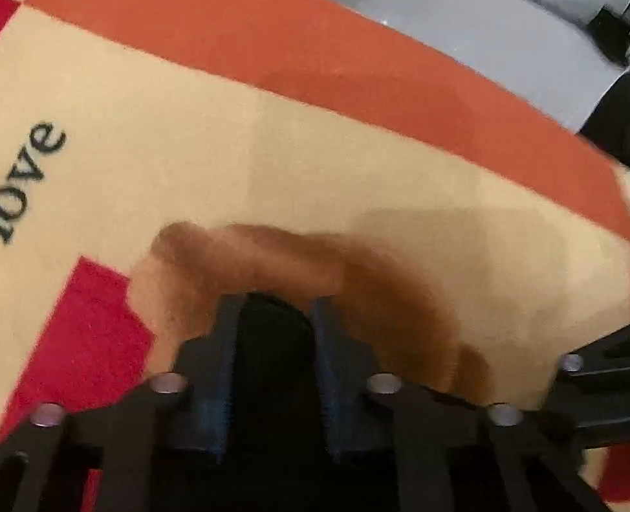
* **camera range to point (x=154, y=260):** 13.3 cm
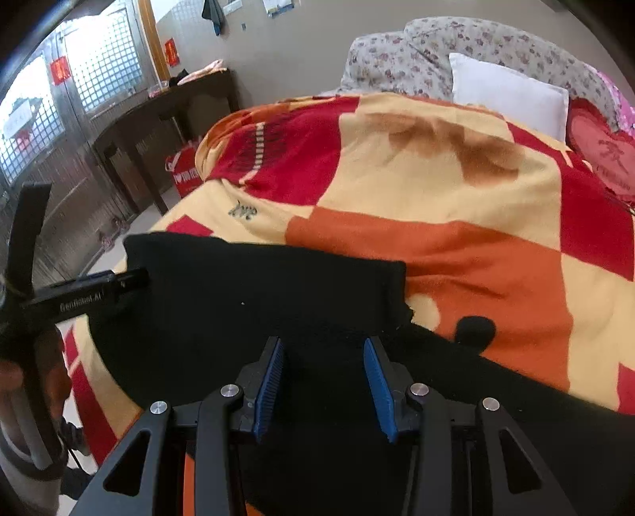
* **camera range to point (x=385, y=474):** 8.1 cm
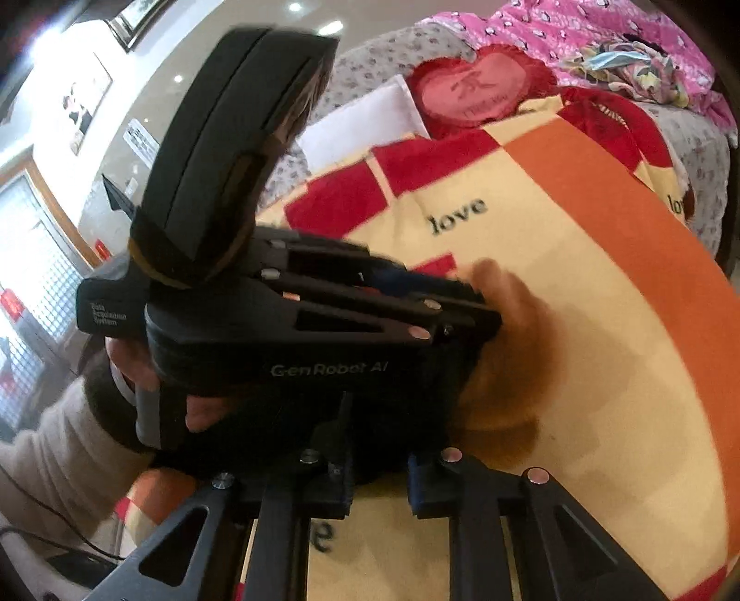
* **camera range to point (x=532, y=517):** 5.1 cm
